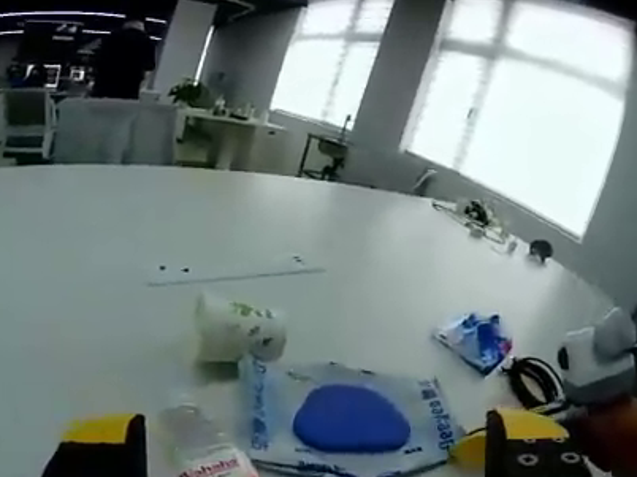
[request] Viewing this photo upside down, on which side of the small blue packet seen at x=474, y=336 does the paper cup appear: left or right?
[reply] Right
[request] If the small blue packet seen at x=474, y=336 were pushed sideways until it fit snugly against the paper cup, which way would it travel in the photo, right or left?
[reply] Left
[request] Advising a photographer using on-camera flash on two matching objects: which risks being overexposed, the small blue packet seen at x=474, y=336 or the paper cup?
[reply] The paper cup
